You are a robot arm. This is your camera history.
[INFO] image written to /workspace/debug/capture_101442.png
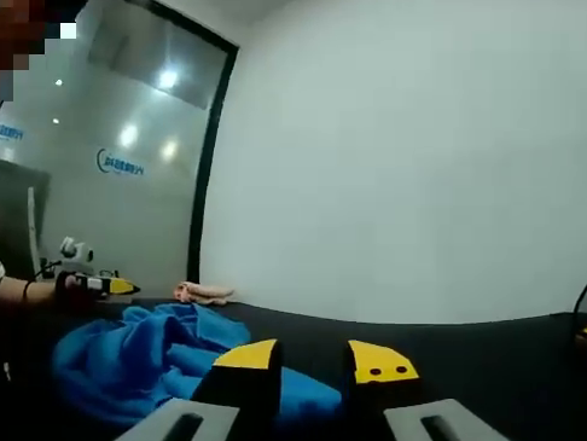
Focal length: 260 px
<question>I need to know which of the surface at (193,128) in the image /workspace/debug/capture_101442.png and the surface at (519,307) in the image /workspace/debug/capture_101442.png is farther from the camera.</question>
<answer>surface at (193,128) in the image /workspace/debug/capture_101442.png</answer>
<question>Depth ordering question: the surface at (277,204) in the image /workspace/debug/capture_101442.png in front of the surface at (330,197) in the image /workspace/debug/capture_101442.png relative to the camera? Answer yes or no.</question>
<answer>No.</answer>
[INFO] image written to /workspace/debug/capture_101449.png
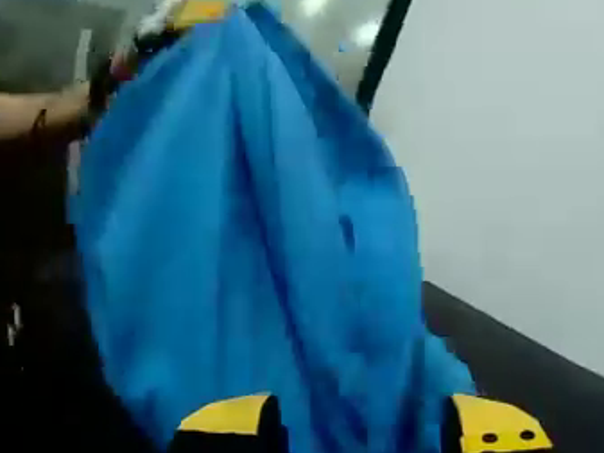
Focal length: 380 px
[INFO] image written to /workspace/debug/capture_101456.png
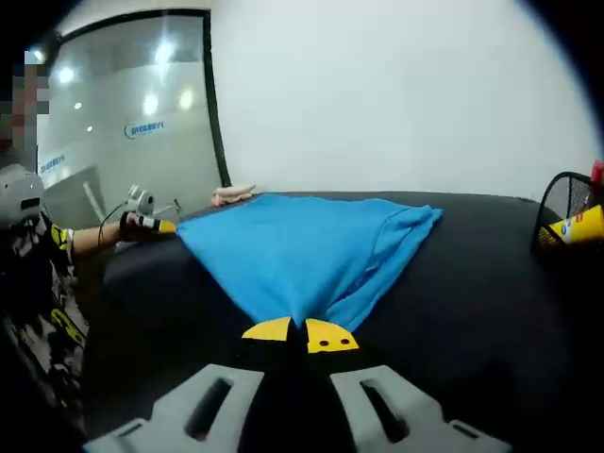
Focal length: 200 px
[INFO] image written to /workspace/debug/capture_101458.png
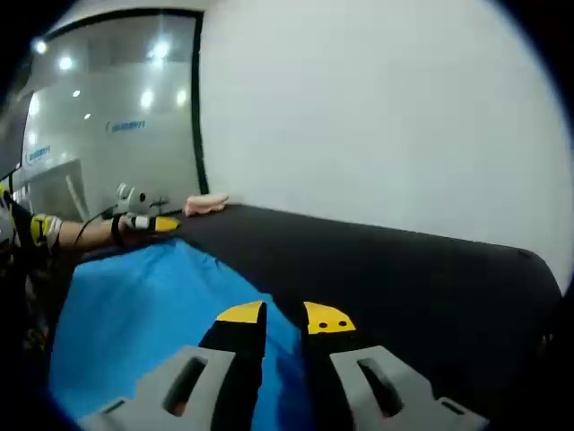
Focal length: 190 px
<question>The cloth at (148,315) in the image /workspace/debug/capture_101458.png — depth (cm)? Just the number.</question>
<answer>15.8</answer>
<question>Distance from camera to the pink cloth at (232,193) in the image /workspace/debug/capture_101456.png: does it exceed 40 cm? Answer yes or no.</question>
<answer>Yes.</answer>
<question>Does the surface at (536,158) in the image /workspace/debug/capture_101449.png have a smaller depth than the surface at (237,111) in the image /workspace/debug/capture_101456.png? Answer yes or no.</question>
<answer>Yes.</answer>
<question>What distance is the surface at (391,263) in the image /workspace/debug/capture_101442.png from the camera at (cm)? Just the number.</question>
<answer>57.8</answer>
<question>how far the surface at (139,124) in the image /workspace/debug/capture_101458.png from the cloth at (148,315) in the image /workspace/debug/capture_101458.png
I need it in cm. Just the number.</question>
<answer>105.7</answer>
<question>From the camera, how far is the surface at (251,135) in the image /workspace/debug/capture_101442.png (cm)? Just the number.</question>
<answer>106.6</answer>
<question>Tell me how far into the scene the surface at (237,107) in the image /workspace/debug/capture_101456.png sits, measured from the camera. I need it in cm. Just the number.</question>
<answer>84.7</answer>
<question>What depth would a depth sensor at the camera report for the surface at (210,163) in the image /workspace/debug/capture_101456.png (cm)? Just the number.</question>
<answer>108.8</answer>
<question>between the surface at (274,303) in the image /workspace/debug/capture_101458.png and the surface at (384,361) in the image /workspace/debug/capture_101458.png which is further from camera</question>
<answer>surface at (274,303) in the image /workspace/debug/capture_101458.png</answer>
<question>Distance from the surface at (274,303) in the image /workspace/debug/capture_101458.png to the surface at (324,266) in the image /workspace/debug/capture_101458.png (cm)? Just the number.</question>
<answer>10.2</answer>
